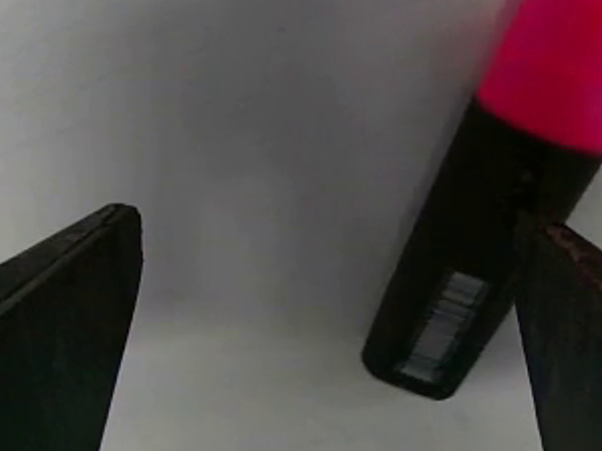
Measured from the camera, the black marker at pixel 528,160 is 0.144 m away.
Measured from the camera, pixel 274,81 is 0.155 m away.
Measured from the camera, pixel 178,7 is 0.149 m away.
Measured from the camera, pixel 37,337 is 0.107 m away.
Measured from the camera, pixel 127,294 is 0.147 m away.
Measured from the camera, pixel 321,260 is 0.180 m away.
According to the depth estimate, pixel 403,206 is 0.169 m from the camera.
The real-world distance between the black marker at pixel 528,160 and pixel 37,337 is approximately 0.089 m.
